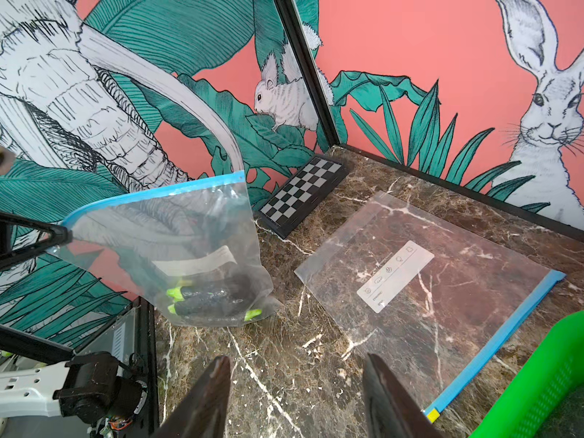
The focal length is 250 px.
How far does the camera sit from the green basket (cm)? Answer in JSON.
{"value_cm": 22.6}

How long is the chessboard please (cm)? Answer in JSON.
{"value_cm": 24.5}

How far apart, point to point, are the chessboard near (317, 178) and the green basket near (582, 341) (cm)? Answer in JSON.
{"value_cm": 51.9}

